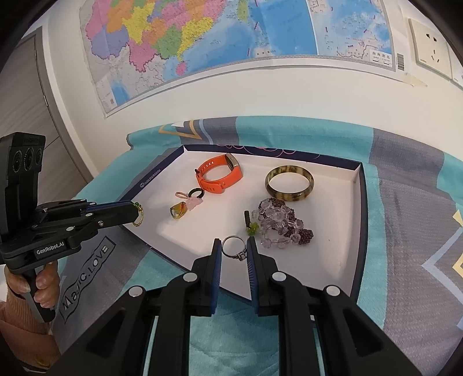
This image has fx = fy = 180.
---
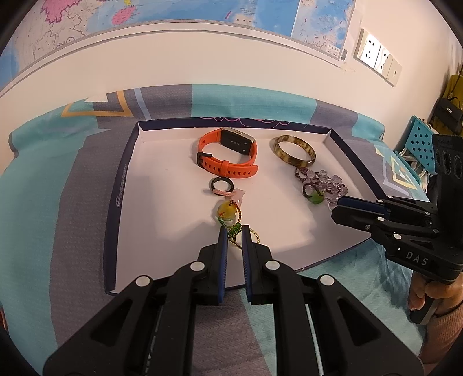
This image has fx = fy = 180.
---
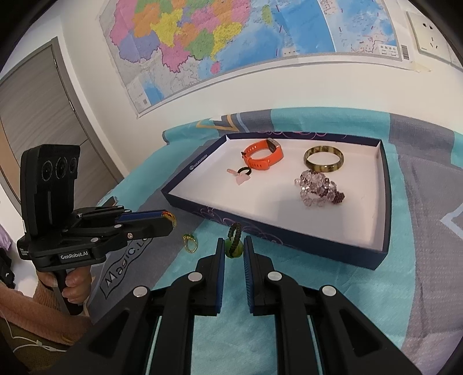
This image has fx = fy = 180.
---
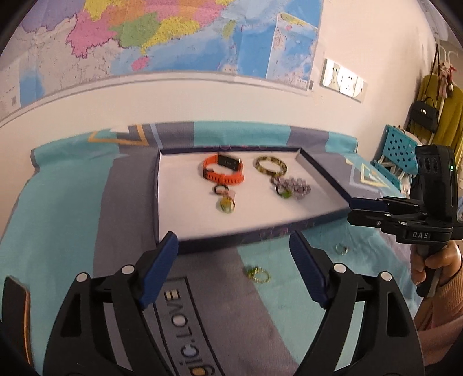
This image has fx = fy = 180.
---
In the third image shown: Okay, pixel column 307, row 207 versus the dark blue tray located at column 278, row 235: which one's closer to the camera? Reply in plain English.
Of pixel column 307, row 207 and the dark blue tray located at column 278, row 235, nearest the camera position is the dark blue tray located at column 278, row 235.

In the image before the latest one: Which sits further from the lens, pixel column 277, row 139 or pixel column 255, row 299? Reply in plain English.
Of pixel column 255, row 299 and pixel column 277, row 139, the more distant from the viewpoint is pixel column 277, row 139.

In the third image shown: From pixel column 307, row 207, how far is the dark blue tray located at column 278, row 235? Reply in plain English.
In the real scene, pixel column 307, row 207 and the dark blue tray located at column 278, row 235 are separated by 5.8 centimeters, point to point.

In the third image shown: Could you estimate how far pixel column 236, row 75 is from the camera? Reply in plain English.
Looking through the camera, pixel column 236, row 75 is about 33.9 centimeters away.

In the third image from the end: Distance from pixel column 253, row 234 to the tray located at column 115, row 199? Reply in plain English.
Taking depth into account, the tray located at column 115, row 199 and pixel column 253, row 234 are 11.6 centimeters apart.

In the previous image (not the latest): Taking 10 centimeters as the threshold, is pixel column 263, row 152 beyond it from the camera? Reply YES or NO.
YES

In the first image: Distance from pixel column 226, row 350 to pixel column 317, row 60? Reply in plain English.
Pixel column 226, row 350 lies at a distance from pixel column 317, row 60 of about 37.1 centimeters.

